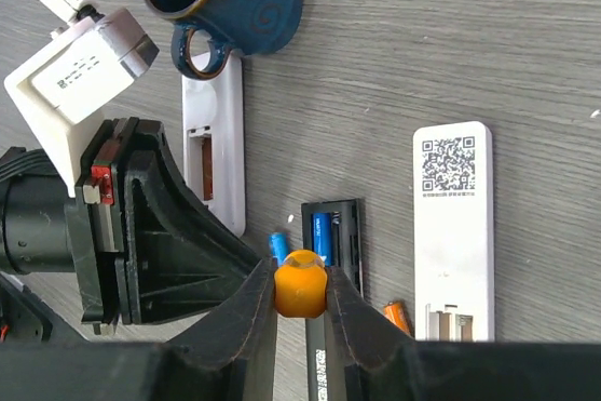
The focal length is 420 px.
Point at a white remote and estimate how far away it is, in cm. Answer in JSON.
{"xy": [452, 155], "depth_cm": 20.2}
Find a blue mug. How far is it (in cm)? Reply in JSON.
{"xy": [246, 2], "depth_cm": 22.5}
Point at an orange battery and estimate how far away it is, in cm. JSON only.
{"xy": [397, 306], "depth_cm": 23.3}
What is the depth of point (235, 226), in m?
0.284
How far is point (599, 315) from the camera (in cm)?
18.9
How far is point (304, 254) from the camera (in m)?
0.135
